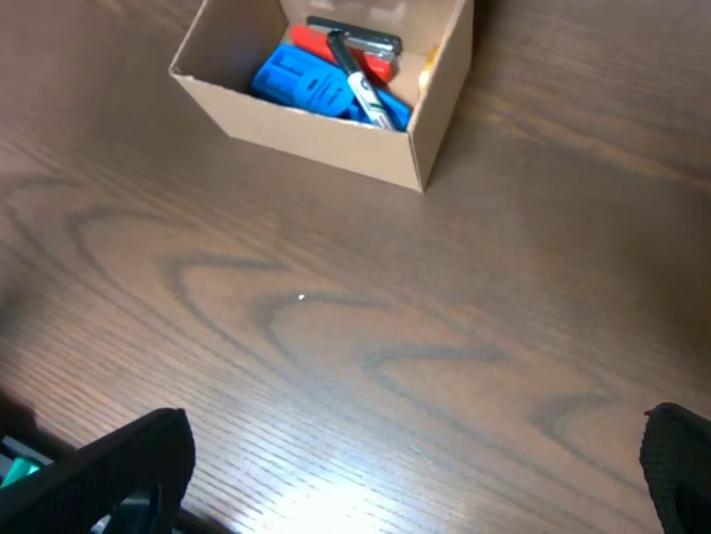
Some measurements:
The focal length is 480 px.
lateral and vertical gripper move to the box @ (240, 27)	Left by 6 in, up by 3 in.
the box @ (240, 27) forward offset from the fingertips along the gripper's pointing direction	15 in.
